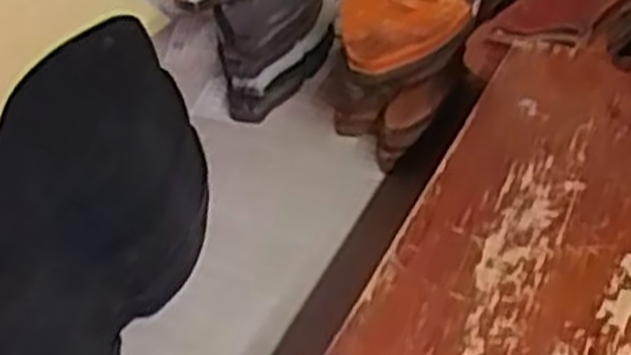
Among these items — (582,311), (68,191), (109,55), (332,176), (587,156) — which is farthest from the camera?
(332,176)

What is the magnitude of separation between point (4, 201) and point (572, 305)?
1.197 ft

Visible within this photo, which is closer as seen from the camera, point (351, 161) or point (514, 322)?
point (514, 322)

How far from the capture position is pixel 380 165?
81.7 cm

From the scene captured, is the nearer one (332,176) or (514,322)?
(514,322)

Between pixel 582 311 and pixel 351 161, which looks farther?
pixel 351 161

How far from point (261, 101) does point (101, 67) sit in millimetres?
196

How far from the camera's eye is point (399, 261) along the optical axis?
508 millimetres

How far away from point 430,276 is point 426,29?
29.4cm

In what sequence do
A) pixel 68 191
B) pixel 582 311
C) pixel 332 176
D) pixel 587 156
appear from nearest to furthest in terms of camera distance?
pixel 582 311 < pixel 587 156 < pixel 68 191 < pixel 332 176

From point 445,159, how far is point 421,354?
0.132m

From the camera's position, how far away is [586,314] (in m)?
0.463

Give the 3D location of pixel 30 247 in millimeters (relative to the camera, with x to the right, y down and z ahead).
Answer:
(-174, 42, 629)

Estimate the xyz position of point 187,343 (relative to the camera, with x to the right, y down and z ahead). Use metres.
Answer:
(-0.088, 0.116, 0.711)

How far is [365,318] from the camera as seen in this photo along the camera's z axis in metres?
0.495

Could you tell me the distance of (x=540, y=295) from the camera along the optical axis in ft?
1.571

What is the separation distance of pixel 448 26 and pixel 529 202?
248 mm

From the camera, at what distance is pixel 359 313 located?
0.497 meters

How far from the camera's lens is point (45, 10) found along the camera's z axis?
104.5cm

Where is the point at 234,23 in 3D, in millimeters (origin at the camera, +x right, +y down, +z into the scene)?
(-71, -136, 870)

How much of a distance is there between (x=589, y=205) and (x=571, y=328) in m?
0.083

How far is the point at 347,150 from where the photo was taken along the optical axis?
86.7cm

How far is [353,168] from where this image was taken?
33.35 inches
